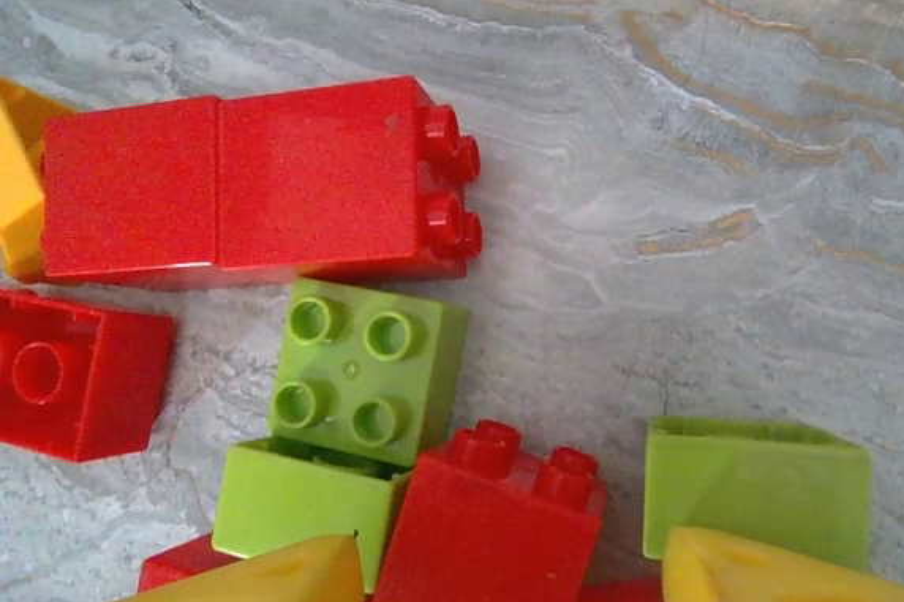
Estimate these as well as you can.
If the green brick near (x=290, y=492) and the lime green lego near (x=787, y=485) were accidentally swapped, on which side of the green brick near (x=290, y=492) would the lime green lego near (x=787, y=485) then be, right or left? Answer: Left
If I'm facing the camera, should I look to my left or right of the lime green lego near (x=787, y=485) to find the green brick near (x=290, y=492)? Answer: Right
